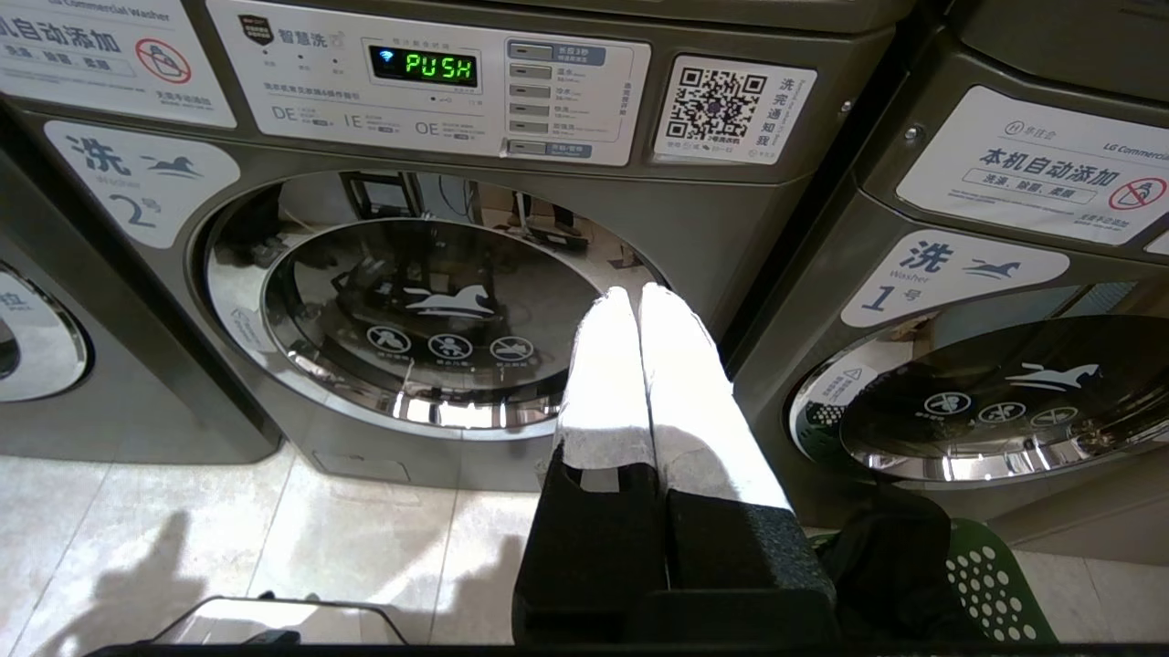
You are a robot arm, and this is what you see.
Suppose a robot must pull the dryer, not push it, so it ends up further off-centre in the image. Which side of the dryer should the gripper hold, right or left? Left.
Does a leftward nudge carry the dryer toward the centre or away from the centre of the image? Away from the centre.
